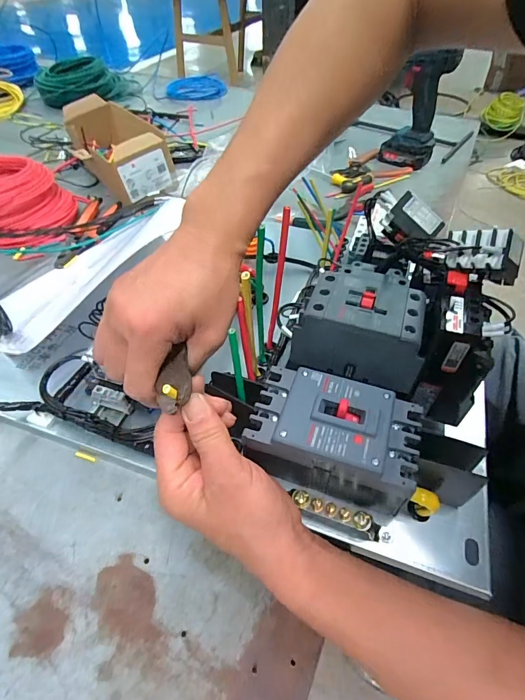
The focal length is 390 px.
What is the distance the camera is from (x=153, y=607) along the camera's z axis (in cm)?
28.5

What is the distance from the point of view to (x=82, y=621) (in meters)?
0.28

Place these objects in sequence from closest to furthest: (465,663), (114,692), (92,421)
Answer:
(465,663) < (114,692) < (92,421)

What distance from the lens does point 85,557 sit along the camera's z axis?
30.5cm

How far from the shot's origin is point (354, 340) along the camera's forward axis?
0.31 meters

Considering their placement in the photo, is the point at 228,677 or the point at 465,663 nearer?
the point at 465,663

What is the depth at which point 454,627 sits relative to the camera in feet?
0.80

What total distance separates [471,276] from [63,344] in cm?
41.6

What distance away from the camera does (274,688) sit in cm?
25.4

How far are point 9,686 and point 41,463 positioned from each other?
0.16 metres

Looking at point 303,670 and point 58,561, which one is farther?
point 58,561

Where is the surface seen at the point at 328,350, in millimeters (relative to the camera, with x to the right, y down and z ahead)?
(57, 0, 334)

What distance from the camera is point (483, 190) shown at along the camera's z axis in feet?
6.58

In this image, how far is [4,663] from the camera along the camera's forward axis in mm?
264

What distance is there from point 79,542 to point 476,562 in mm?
308

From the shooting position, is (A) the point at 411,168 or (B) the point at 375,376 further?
(A) the point at 411,168

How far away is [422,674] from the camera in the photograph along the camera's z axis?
22.2 centimetres

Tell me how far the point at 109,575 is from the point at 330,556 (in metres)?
0.17

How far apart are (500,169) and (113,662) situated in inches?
103.07

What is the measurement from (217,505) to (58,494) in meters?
0.17

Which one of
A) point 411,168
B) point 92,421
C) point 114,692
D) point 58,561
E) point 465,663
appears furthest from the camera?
point 411,168

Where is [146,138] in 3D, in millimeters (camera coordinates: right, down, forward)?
(-182, -331, 609)

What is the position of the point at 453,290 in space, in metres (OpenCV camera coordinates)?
(0.150, -0.047, 0.305)
